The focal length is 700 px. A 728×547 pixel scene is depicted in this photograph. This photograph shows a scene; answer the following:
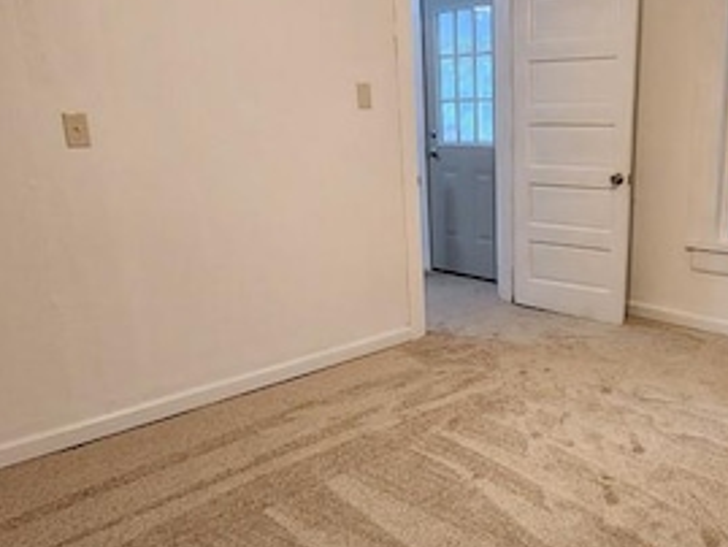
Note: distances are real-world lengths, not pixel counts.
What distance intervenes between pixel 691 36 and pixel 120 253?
286cm

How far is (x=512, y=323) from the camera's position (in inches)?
160

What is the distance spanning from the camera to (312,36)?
10.9 feet

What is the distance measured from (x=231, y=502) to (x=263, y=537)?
275 millimetres

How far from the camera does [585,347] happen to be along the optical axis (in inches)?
138

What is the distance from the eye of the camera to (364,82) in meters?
3.48

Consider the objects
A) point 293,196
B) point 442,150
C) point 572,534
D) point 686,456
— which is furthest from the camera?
point 442,150

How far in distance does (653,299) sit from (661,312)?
96mm

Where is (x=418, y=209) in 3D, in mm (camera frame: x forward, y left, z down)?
(3772, -332, -324)

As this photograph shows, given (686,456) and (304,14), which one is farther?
(304,14)

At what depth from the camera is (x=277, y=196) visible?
10.9ft

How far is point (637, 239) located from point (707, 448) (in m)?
1.84

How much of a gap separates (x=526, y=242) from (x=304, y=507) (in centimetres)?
257

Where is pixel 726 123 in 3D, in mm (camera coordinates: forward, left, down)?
(3364, -1897, -789)

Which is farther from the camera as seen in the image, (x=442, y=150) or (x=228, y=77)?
(x=442, y=150)

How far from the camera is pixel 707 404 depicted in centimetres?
267

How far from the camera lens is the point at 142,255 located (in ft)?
9.93

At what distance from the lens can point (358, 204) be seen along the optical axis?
11.7ft

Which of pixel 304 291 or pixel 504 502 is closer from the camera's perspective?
pixel 504 502

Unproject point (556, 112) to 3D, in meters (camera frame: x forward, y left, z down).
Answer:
(3.96, -1.14, -0.92)

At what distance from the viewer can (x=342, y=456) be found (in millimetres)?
2595

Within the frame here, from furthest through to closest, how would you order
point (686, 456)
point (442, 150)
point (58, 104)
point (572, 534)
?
point (442, 150) > point (58, 104) > point (686, 456) > point (572, 534)

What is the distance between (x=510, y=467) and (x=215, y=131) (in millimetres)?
1801
